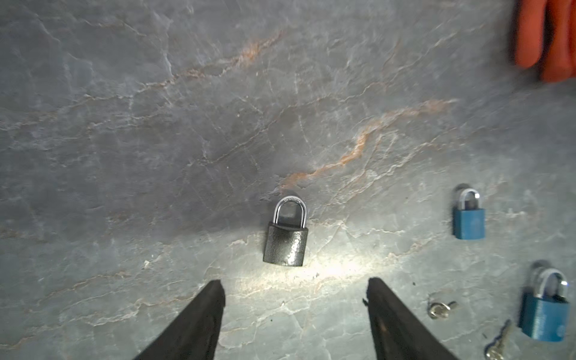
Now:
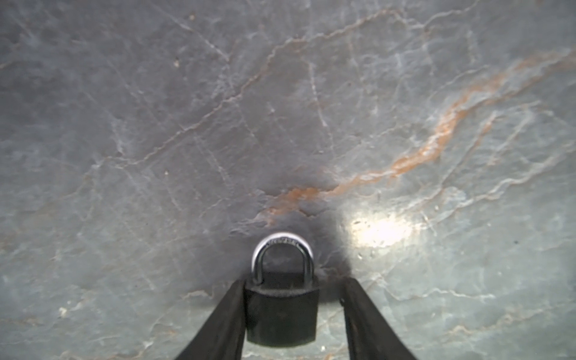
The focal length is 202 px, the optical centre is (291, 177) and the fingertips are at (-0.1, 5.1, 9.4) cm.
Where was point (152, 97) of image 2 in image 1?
[225, 130]
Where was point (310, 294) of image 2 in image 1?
[305, 228]
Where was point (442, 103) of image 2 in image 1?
[357, 131]
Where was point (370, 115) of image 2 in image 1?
[327, 136]
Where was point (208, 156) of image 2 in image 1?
[250, 158]
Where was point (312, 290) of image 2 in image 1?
[304, 229]
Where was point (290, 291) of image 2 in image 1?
[293, 228]
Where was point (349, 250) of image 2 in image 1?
[324, 207]
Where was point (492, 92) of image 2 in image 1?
[377, 126]
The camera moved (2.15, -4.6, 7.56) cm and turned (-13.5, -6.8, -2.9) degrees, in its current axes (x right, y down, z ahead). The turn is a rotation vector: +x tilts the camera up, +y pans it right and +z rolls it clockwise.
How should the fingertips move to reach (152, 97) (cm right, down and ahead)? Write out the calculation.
Same point in image 1: (225, 130)
Lens distortion: small
Without the rotation = (225, 130) rotated by (13.5, 6.8, 2.9) degrees = (250, 75)
Disparity in x = 250 - 152 = 98 px
Pixels from centre = 250 - 291 = -41 px
Depth = (focal length · move right - pixels from centre · move ahead) / disparity = (202 · 2.15 - (-41) · 7.56) / 98 = (434.3 - (-309.96)) / 98 = 744.26 / 98 = 7.6 cm
Right of the camera ≈ -5.2 cm
Down from the camera ≈ -2.8 cm
From the fingertips = (right, down, depth) - fingertips = (-5.2, -2.8, 7.6) - (-0.1, 5.1, 9.4) = (-5.1, -7.9, -1.8) cm
Between the fingers? no
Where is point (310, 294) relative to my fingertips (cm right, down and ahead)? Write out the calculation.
Same point in image 1: (305, 228)
Lens distortion: small
Without the rotation = (305, 228) rotated by (13.5, 6.8, 2.9) degrees = (327, 181)
Disparity in y = 181 - 294 = -113 px
Pixels from centre = 181 - 177 = 4 px
Depth = (focal length · move down - pixels from centre · move ahead) / disparity = (202 · (-4.6) - 4 · 7.56) / (-113) = (-929.2 - 30.24) / (-113) = -959.44 / (-113) = 8.5 cm
Right of the camera ≈ 0.8 cm
Down from the camera ≈ 4.6 cm
From the fingertips = (right, down, depth) - fingertips = (0.8, 4.6, 8.5) - (-0.1, 5.1, 9.4) = (0.9, -0.5, -0.9) cm
Between the fingers? yes
